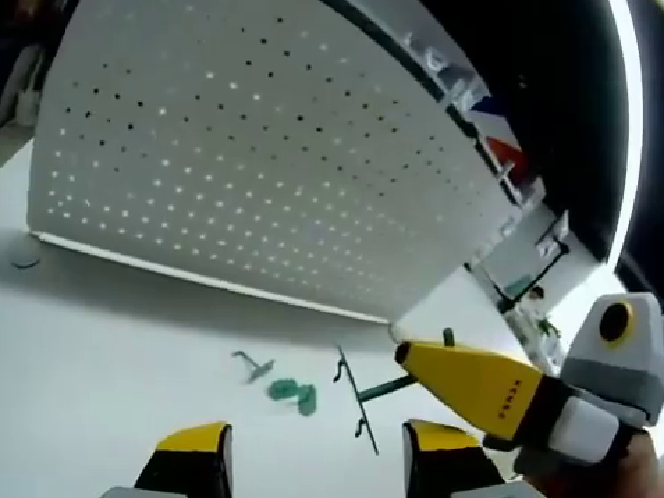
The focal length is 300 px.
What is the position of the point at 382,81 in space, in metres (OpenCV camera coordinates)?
(0.056, -0.184, 0.283)

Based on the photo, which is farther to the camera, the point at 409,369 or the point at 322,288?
the point at 322,288

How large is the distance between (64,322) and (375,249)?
43.6 cm

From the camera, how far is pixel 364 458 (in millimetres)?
326

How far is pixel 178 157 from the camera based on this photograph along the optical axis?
0.269m

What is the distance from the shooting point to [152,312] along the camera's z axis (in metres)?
0.300

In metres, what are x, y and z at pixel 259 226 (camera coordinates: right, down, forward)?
(-0.090, -0.030, 0.363)

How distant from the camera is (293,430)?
0.302m

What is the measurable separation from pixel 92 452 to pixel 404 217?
48.0 cm

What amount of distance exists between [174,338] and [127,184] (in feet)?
0.609

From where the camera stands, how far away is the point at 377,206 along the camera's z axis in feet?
1.329

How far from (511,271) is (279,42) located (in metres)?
5.181

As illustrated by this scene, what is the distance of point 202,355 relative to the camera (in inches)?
12.04

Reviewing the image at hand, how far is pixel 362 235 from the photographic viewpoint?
17.08 inches

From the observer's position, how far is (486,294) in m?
1.867

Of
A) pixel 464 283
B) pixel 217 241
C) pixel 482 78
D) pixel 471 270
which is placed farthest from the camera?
pixel 482 78

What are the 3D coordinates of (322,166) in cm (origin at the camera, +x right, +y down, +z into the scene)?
(-1.0, -9.7, 33.5)

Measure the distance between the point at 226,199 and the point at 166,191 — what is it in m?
0.071

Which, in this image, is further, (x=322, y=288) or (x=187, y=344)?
(x=322, y=288)

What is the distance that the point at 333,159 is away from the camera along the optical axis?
334 mm

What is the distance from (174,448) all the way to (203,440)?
0.036ft

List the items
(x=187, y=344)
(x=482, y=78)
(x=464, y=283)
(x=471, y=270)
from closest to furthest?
(x=187, y=344), (x=464, y=283), (x=471, y=270), (x=482, y=78)
